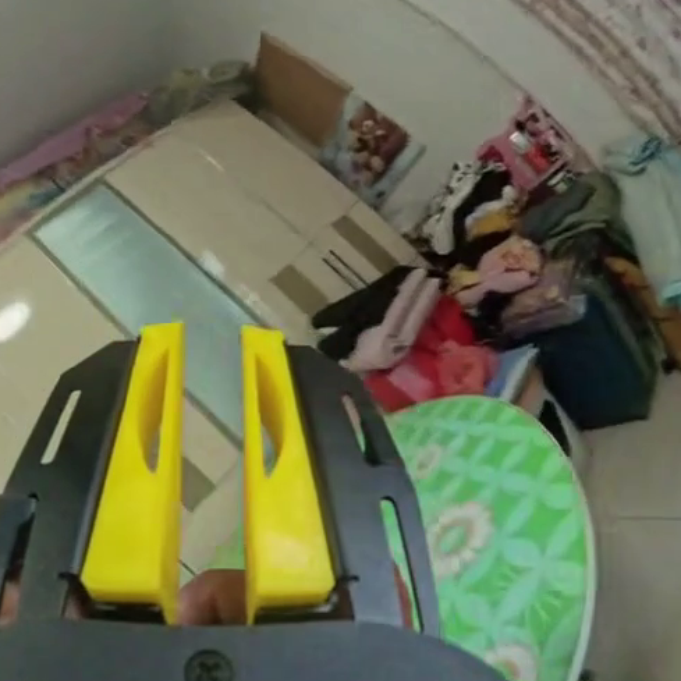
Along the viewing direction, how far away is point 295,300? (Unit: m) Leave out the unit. 1.93
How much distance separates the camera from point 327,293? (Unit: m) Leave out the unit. 2.01
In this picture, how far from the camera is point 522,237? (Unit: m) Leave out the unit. 1.64
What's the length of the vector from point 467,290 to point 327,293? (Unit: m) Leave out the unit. 0.67
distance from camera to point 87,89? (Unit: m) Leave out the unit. 1.85
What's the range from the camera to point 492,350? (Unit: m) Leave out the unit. 1.67
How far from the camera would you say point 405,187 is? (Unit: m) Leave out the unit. 2.37
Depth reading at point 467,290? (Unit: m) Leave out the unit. 1.83
